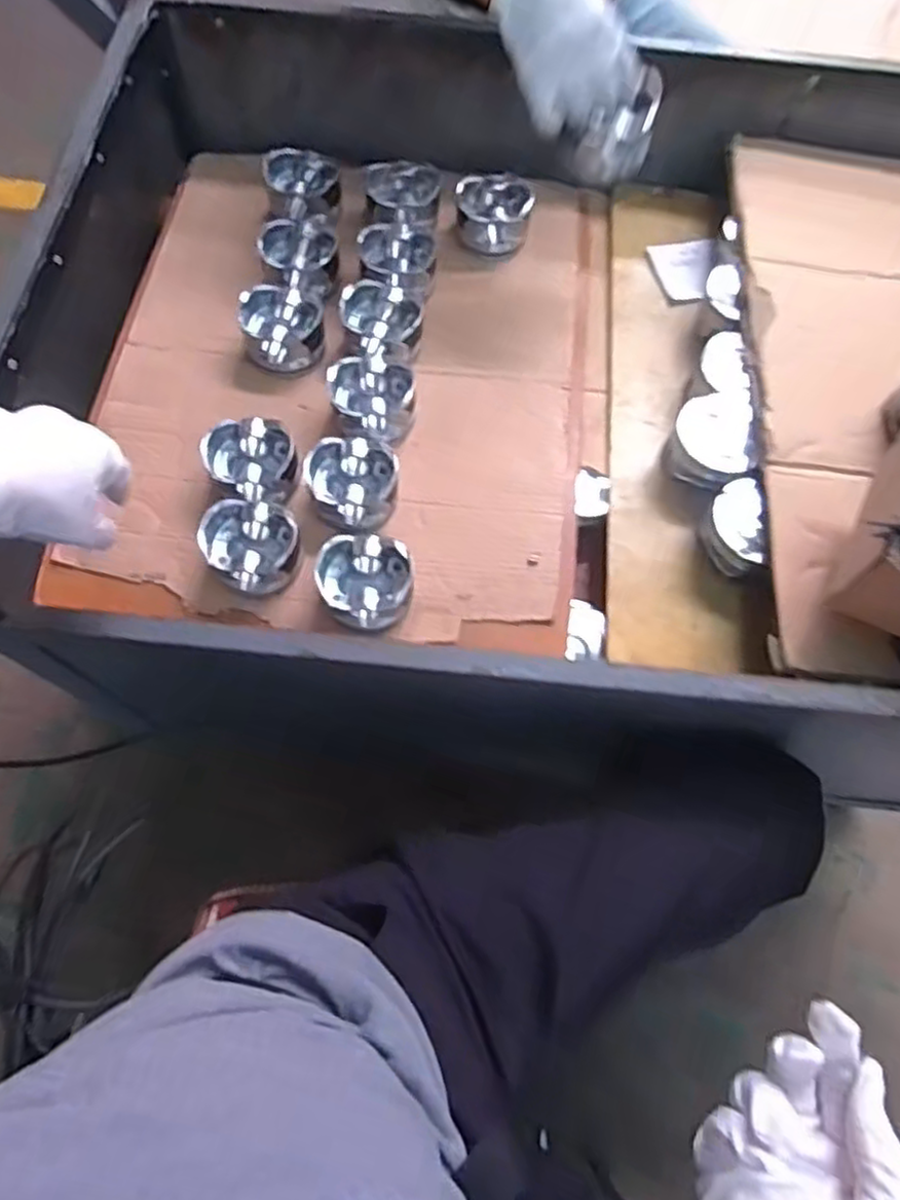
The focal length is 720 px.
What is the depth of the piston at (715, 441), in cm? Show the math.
Opposite edges: (711, 393), (711, 490)
True size: about 9.7 cm
Size in pixels = 490 - 393 = 97 px
Distance = focal length * true size / size in pixels = 720 * 9.7 / 97 = 72.0 cm
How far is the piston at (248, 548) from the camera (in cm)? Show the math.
Opposite edges: (197, 546), (300, 546)
True size: about 9.6 cm
Size in pixels = 300 - 197 = 103 px
Distance = focal length * true size / size in pixels = 720 * 9.6 / 103 = 67.1 cm
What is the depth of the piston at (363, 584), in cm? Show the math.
Opposite edges: (363, 534), (363, 633)
True size: about 9.2 cm
Size in pixels = 633 - 534 = 99 px
Distance = focal length * true size / size in pixels = 720 * 9.2 / 99 = 66.9 cm
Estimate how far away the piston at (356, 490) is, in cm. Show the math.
Opposite edges: (350, 435), (350, 532)
True size: about 9.5 cm
Size in pixels = 532 - 435 = 97 px
Distance = focal length * true size / size in pixels = 720 * 9.5 / 97 = 70.5 cm
